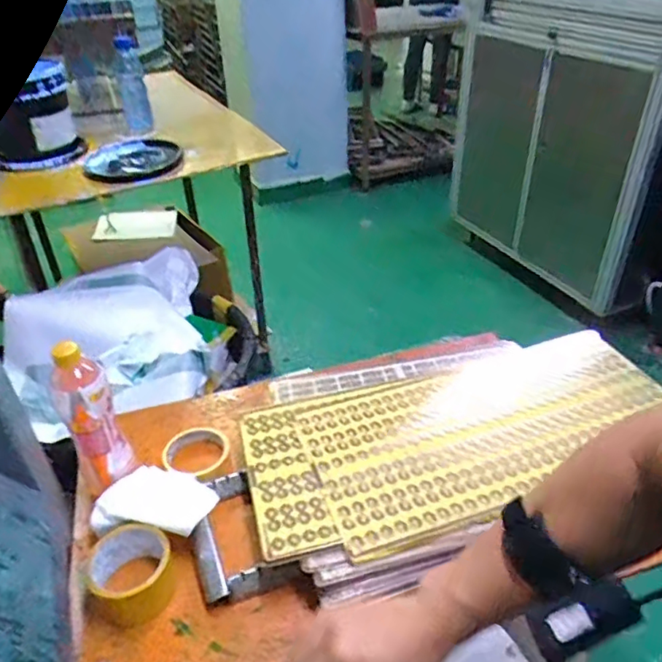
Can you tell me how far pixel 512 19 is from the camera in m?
2.21

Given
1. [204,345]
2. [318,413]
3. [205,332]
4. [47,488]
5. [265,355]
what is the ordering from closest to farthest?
[47,488] → [318,413] → [204,345] → [205,332] → [265,355]

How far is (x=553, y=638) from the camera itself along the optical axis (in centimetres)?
38.9

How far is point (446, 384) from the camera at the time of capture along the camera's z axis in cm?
86.0

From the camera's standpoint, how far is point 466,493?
0.70 meters

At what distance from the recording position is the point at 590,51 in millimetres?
1981

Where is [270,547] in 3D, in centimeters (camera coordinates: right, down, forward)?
(-6.8, 24.0, 63.8)

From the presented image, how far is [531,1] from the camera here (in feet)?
6.42

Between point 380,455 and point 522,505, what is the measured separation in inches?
12.39

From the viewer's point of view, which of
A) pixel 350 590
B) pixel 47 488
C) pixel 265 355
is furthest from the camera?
pixel 265 355

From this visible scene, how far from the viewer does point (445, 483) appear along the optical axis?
0.71 metres

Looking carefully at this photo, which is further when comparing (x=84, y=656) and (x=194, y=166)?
(x=194, y=166)

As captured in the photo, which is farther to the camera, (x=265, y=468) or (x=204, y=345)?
(x=204, y=345)

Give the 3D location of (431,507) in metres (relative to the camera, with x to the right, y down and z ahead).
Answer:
(0.119, 0.208, 0.674)

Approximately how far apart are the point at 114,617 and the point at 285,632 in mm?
195

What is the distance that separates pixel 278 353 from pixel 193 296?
0.77m

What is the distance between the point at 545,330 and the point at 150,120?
186.6 cm

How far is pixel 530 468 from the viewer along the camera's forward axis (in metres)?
0.72

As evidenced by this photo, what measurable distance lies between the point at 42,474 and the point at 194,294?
700mm

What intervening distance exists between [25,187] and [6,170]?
68 mm

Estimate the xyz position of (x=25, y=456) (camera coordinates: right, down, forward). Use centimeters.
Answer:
(-33.5, 13.8, 62.9)

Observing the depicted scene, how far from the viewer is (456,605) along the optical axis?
443 millimetres

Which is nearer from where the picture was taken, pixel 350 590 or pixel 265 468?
pixel 350 590
